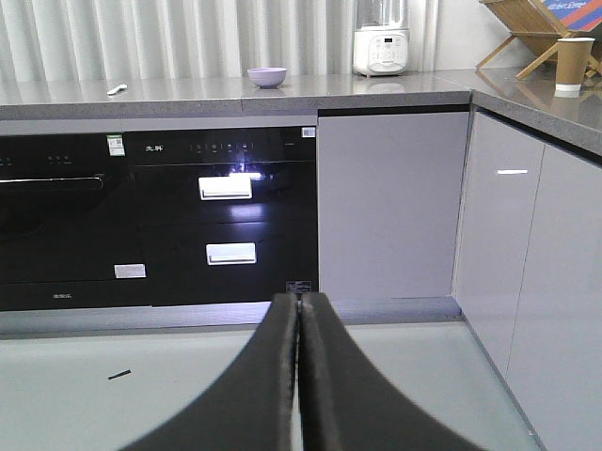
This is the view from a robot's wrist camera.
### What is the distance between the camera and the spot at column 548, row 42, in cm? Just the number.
162.3

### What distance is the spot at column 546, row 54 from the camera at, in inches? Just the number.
57.5

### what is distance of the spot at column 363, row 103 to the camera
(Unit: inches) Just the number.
54.0

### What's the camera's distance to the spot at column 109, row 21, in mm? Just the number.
1884

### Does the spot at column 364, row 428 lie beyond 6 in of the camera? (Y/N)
N

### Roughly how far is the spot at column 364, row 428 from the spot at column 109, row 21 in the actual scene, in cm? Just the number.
213.0

